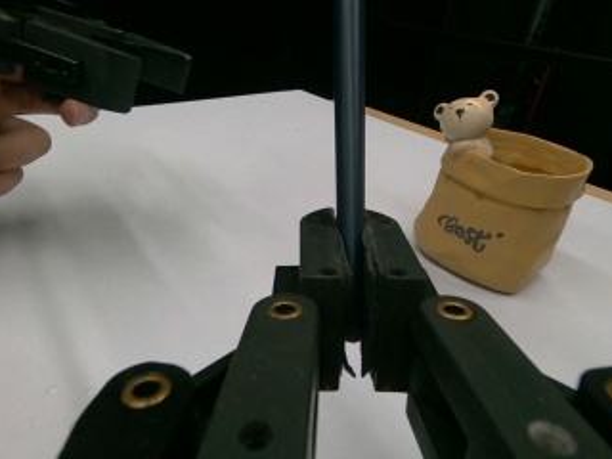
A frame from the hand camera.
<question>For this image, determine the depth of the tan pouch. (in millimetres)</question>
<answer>Around 227 mm</answer>
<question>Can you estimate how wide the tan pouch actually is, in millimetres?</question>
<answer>Around 74 mm</answer>
